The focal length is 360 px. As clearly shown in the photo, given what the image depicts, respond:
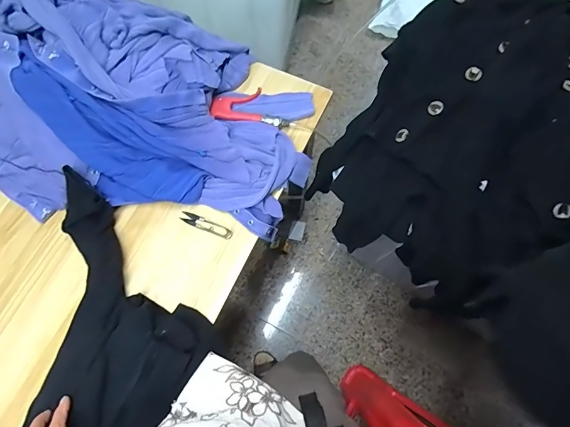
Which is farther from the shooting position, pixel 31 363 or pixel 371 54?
pixel 371 54

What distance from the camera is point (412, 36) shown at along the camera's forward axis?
76.5 cm

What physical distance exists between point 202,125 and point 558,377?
60.3cm

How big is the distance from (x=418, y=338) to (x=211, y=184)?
977mm

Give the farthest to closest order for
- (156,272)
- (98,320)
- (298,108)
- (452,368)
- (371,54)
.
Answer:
(371,54) → (452,368) → (298,108) → (156,272) → (98,320)

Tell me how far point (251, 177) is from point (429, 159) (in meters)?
0.340

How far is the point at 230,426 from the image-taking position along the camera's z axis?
0.369m

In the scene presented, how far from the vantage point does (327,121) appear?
1543mm

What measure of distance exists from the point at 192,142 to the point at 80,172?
0.653 feet

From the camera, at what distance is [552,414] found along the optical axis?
0.885 feet

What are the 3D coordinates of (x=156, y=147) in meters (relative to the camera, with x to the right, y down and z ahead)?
(-0.225, -0.115, 0.630)

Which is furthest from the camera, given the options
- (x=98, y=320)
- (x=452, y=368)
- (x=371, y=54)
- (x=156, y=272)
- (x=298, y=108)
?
(x=371, y=54)

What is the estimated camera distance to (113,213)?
2.161 feet

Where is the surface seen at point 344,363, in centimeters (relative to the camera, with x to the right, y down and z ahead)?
(20.5, 51.8, 124.8)

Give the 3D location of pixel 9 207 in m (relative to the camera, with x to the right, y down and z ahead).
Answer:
(-0.511, -0.011, 0.668)

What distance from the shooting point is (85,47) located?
60.0cm

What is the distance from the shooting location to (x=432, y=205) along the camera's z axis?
2.218ft

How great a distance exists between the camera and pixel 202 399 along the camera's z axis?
427mm

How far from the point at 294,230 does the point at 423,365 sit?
65.2cm

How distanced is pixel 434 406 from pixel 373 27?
1.579m

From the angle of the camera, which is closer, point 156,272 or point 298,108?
point 156,272

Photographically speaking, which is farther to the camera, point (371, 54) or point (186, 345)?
point (371, 54)

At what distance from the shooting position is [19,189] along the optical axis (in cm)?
66.7
